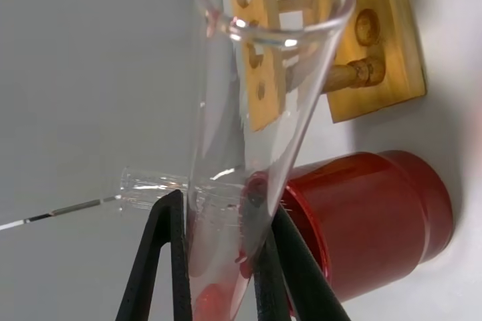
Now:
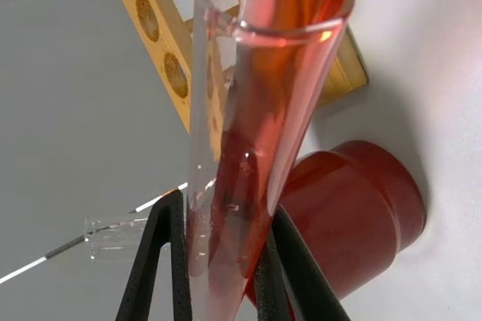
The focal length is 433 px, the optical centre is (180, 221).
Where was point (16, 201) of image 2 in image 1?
[36, 151]
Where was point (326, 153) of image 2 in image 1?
[370, 154]
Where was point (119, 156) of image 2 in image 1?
[147, 131]
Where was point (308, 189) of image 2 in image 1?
[353, 180]
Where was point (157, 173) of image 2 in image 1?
[179, 156]
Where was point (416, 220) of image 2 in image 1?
[444, 232]
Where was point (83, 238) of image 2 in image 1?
[99, 201]
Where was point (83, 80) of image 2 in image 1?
[127, 49]
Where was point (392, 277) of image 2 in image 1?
[399, 292]
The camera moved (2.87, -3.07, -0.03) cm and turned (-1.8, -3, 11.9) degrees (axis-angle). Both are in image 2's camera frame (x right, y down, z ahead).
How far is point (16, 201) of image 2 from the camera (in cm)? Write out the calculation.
In image 1: (36, 151)
Lens distortion: small
Without the rotation = (36, 151) rotated by (1.8, 3, -11.9) degrees = (48, 167)
Disparity in y = 167 - 201 = -34 px
Pixels from centre = 167 - 221 = -54 px
Depth = (focal length × move down - pixels from centre × move ahead) / disparity = (433 × (-3.07) - (-54) × (-0.03)) / (-34) = (-1329.31 - 1.62) / (-34) = -1330.93 / (-34) = 39.1 cm
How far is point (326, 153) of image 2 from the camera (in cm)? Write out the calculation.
In image 1: (370, 154)
Lens distortion: small
Without the rotation = (370, 154) rotated by (1.8, 3, -11.9) degrees = (379, 97)
Disparity in y = 97 - 153 = -56 px
Pixels from centre = 97 - 221 = -124 px
Depth = (focal length × move down - pixels from centre × move ahead) / disparity = (433 × (-3.07) - (-124) × (-0.03)) / (-56) = (-1329.31 - 3.72) / (-56) = -1333.03 / (-56) = 23.8 cm
